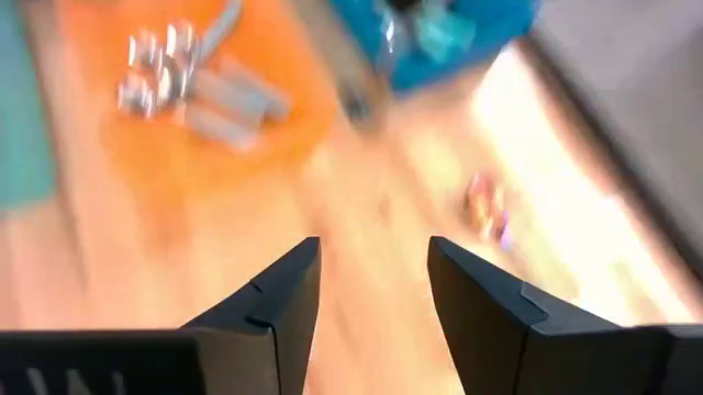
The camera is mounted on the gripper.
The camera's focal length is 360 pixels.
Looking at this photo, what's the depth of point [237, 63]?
Around 408 millimeters.
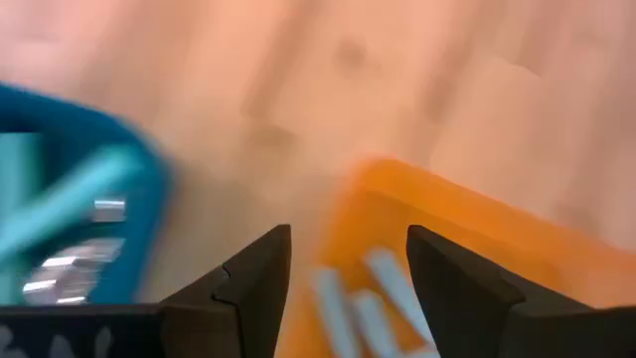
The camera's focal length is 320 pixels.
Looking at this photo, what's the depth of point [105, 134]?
Around 192 millimeters.
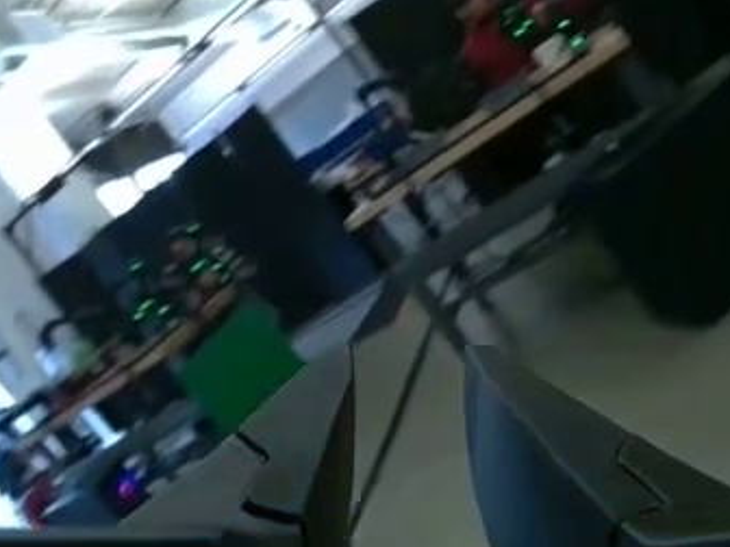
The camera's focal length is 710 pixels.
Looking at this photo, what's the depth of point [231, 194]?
Around 4952 millimeters.
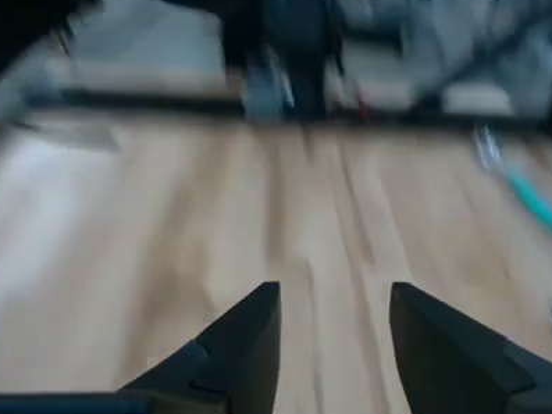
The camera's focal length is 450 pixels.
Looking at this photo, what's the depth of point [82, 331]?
Around 321 millimeters.
